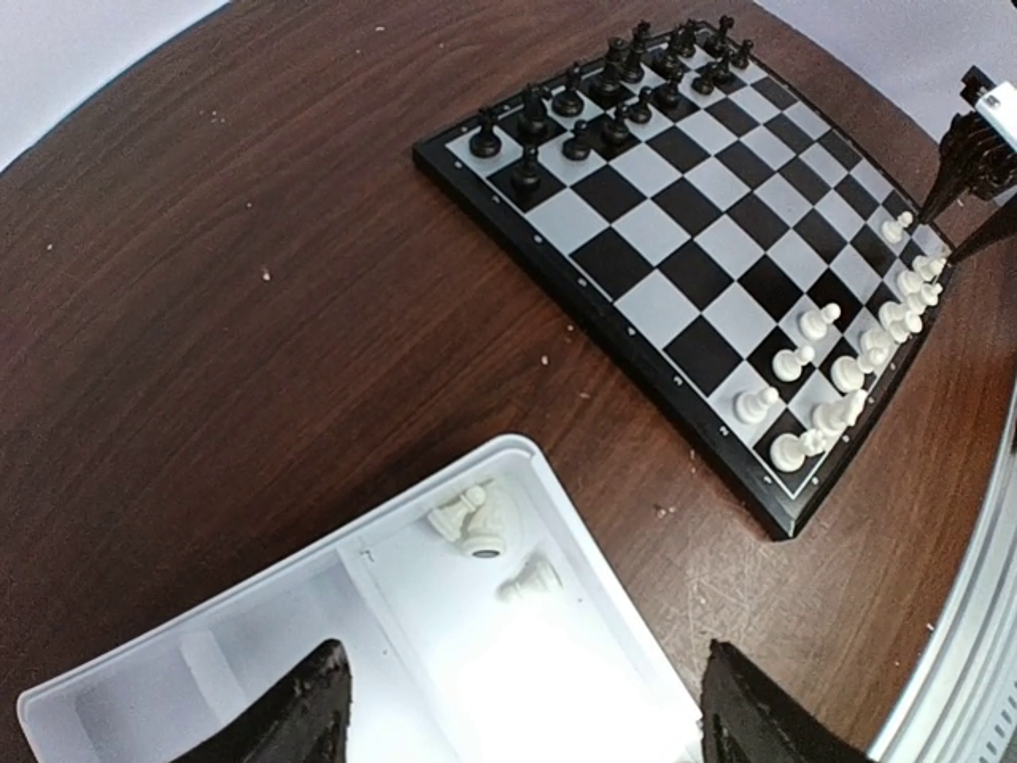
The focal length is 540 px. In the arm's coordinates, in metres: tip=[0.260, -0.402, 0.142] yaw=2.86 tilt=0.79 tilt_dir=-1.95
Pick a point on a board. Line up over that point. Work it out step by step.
Board: pixel (687, 242)
Going straight down, the gripper lands at: (496, 628)
Offset right in the picture ≈ 0.095 m
Offset up in the picture ≈ 0.188 m
Picture right, in the arm's axes = (cos(yaw), sin(yaw)) = (cos(2.86), sin(2.86)) = (-0.961, 0.278)
Picture up, in the arm's axes = (-sin(yaw), cos(yaw)) = (-0.278, -0.961)
Move = offset right * picture right + offset up * picture up = 0.095 * (-0.961, 0.278) + 0.188 * (-0.278, -0.961) = (-0.144, -0.154) m
Goal = tip + move = (0.260, -0.402) + (-0.144, -0.154) = (0.116, -0.556) m
Distance to move = sqrt((-0.144)^2 + (-0.154)^2) = 0.211 m
Lined up already (within 0.02 m)? 0.211 >= 0.02, so no
